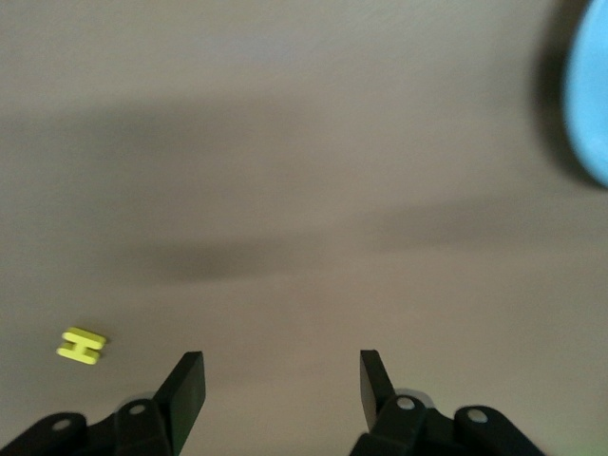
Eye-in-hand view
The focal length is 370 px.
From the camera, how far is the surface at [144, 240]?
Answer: 284 mm
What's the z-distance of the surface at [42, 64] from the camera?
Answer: 227 mm
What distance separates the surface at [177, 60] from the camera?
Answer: 230 mm
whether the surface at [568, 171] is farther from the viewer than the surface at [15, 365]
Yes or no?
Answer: No
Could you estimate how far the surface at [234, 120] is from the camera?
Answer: 248 mm
